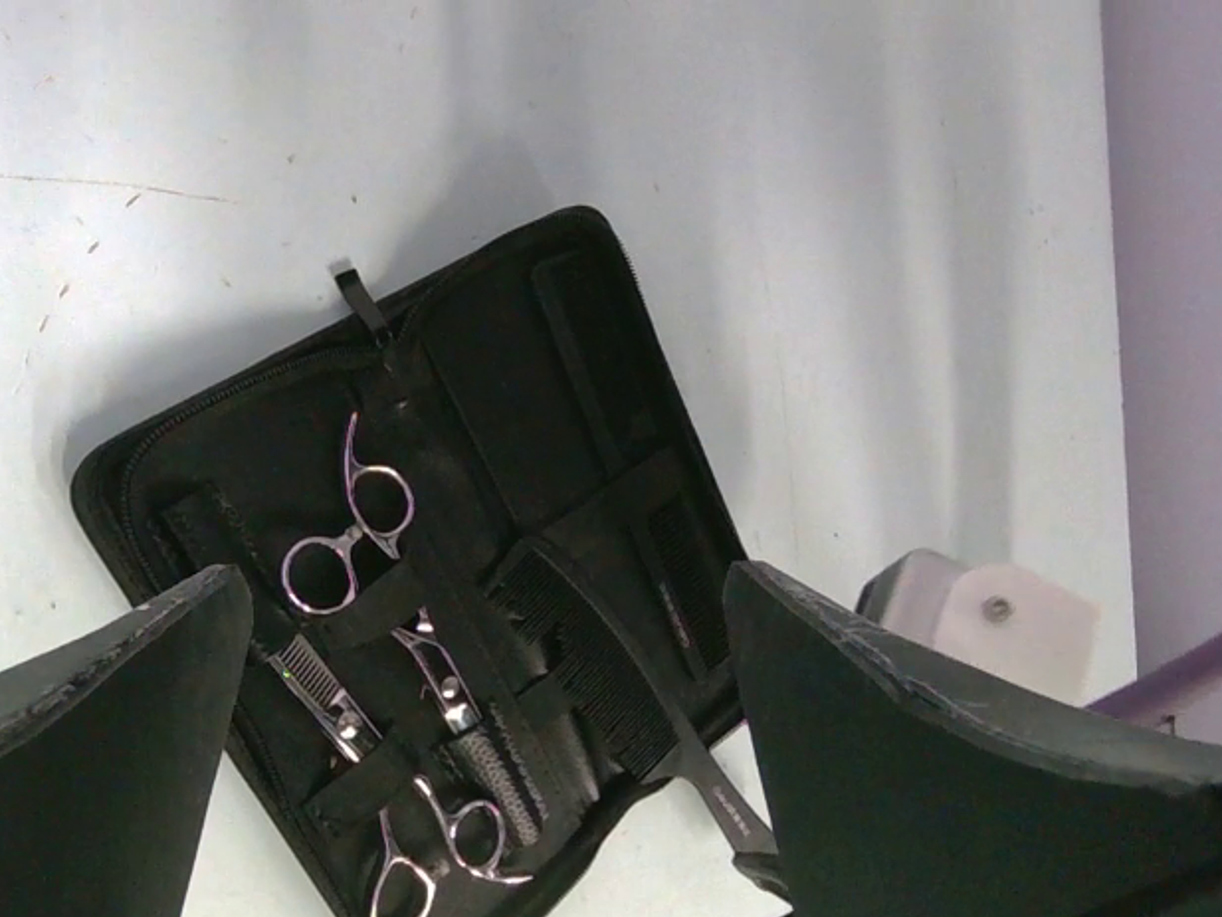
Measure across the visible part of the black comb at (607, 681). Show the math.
Physical size ≈ 15.7 cm
Edge pixels: (511, 555), (766, 889)
Apparent size = √((766 - 511)² + (889 - 555)²) = 420 px
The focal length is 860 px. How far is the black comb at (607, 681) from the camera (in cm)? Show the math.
Distance from the camera = focal length × physical size / apparent size = 860 × 15.7 / 420 = 32.1 cm
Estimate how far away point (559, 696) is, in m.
0.33
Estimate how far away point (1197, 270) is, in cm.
65.6
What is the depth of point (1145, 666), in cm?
70.0
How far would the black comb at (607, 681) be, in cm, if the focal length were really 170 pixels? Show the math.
Distance from the camera = focal length × physical size / apparent size = 170 × 15.7 / 420 = 6.4 cm
